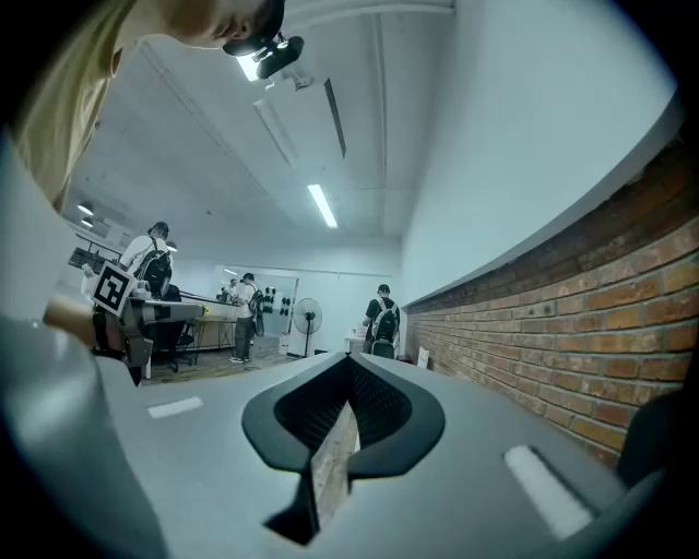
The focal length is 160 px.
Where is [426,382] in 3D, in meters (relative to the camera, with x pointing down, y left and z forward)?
(0.054, -0.036, 0.066)

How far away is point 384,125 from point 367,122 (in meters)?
0.240

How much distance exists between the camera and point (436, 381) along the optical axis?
0.066 m

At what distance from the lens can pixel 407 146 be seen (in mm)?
1653

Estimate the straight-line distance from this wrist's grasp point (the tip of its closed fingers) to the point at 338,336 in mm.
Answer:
3560

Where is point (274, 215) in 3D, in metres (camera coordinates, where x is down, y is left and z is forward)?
(-1.346, 1.857, 3.634)

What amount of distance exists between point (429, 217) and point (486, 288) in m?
1.002

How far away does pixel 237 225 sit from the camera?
4.333 m

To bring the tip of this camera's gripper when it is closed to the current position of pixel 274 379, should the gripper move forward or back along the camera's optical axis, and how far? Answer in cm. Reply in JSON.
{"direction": "back", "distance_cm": 3.9}

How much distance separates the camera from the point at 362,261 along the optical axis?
12.432 feet

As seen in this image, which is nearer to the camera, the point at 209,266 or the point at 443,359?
the point at 443,359

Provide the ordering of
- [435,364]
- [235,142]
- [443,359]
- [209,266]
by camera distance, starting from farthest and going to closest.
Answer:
[209,266] → [235,142] → [435,364] → [443,359]

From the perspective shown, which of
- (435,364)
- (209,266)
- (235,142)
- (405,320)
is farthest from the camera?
(209,266)

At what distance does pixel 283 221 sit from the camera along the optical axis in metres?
3.846

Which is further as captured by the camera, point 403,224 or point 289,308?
point 289,308

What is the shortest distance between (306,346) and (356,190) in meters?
3.294

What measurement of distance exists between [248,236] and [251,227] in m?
0.300

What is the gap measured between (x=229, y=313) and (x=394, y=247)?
152.97 inches

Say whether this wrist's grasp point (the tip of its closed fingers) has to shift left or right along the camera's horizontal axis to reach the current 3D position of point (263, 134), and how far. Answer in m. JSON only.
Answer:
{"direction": "left", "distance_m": 1.211}

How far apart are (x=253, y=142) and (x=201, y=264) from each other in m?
3.684

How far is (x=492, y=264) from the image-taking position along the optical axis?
61.3 centimetres

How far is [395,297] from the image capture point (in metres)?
3.445

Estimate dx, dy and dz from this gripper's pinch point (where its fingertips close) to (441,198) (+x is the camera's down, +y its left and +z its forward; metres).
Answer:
(-0.650, -0.741, 1.068)

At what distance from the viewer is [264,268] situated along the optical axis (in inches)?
158.53

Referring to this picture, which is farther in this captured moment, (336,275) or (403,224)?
(336,275)

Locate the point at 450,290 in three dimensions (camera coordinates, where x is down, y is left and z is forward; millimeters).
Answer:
(170, -857, 1292)

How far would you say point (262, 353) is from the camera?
3230 millimetres
